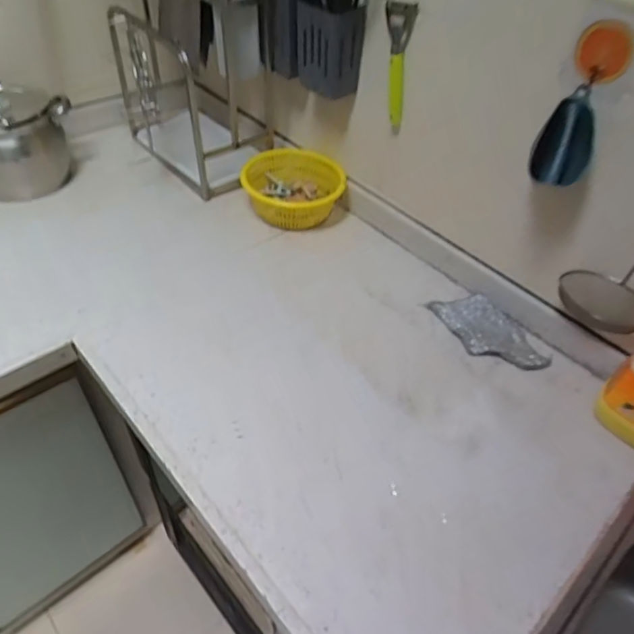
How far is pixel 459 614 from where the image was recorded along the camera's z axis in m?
0.498

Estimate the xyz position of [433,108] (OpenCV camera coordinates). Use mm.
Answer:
(171, -306, 743)

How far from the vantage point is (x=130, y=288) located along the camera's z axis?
2.537ft

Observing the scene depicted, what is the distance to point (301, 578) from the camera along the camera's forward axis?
50.5cm

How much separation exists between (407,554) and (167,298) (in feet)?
1.580

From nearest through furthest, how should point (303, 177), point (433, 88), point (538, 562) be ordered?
point (538, 562), point (433, 88), point (303, 177)

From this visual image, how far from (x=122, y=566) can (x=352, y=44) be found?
3.959ft

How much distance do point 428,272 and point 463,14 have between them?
14.59 inches

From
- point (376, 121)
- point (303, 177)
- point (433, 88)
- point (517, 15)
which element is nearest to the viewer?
point (517, 15)

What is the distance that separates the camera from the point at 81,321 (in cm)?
72.0

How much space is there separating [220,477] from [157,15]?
33.65 inches

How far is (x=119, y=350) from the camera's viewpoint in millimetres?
688

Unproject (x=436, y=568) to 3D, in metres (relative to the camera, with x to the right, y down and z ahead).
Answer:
(0.123, 0.261, 0.524)

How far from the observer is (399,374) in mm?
683

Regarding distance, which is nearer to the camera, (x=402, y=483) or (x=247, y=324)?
(x=402, y=483)

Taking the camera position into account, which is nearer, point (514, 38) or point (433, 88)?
point (514, 38)

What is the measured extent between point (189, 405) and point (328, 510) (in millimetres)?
214

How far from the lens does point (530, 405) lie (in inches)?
26.60

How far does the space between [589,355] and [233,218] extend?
2.022ft

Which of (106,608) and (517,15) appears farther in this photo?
(106,608)

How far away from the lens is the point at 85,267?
807 mm

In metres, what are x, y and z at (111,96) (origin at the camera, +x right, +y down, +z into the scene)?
(-0.415, -0.444, 1.020)

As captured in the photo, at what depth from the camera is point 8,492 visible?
1.059 metres
